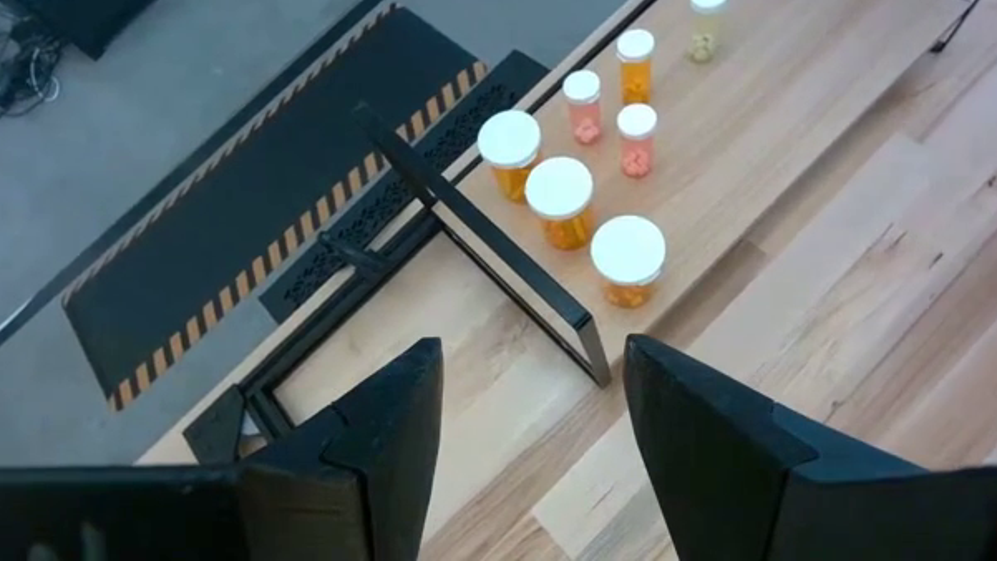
<question>What would the camera-frame (x right, y forward, z up) coordinates of the small pale bottle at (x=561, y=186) be, in cm, if you shifted the origin to the gripper's fingertips?</question>
<answer>4.2, 25.0, 7.3</answer>
